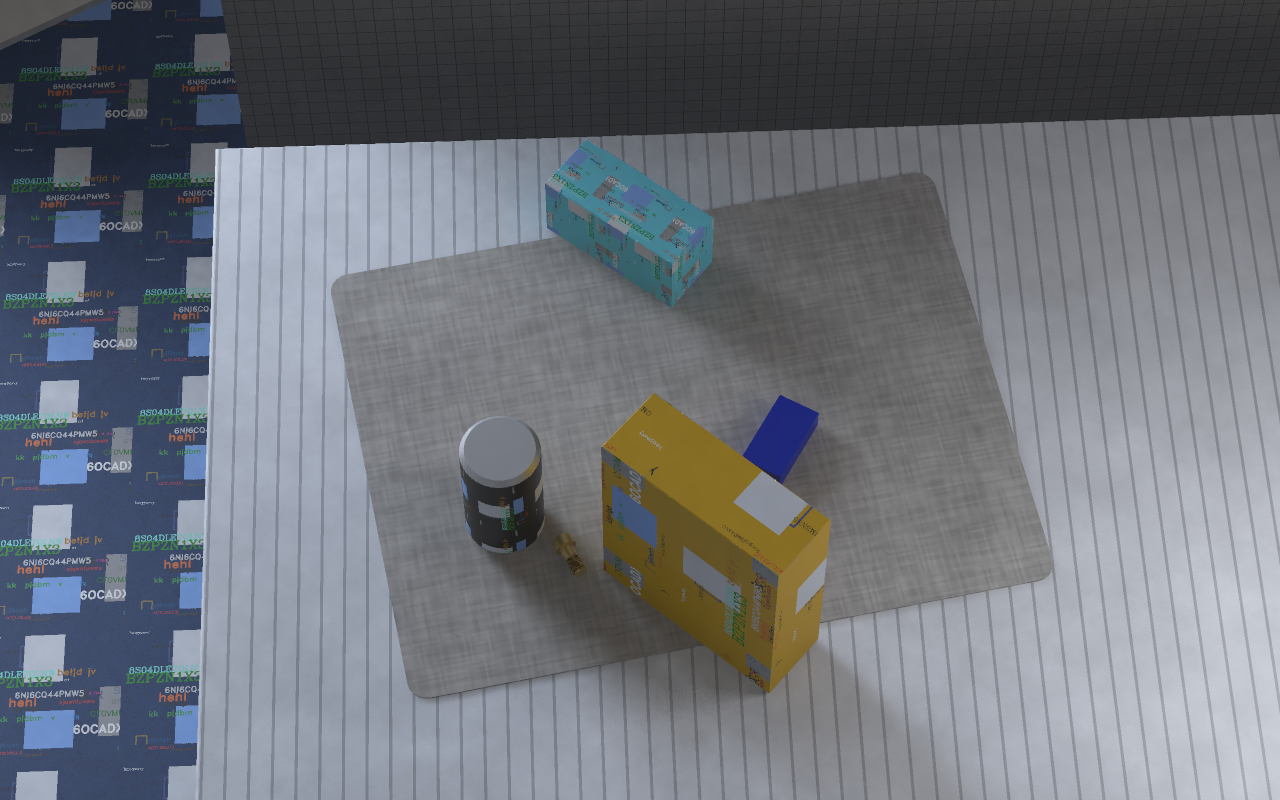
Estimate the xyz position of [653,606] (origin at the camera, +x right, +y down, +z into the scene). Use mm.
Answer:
(11, 170, 2667)

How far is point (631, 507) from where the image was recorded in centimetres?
255.1

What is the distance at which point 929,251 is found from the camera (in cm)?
284.5

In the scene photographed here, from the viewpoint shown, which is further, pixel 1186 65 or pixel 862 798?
pixel 1186 65

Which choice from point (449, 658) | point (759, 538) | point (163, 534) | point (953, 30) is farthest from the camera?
point (163, 534)

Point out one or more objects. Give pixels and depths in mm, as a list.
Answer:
- box [713,542]: 2489 mm
- can [502,484]: 2591 mm

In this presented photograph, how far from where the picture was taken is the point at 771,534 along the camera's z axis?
2.47 m

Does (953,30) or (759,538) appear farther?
(953,30)

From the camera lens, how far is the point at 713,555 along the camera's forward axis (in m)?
2.51

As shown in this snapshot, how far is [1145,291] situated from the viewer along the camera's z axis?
282.6 centimetres

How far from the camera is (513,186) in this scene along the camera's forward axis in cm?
288.1

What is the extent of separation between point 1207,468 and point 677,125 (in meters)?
0.79

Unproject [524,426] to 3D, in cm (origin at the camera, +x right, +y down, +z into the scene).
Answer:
(-9.3, 2.1, 261.5)

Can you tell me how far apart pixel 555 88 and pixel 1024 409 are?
697 millimetres

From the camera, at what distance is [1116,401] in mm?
2770

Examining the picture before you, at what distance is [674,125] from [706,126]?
0.107 feet

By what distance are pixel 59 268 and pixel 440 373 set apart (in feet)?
4.12

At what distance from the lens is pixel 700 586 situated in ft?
8.43
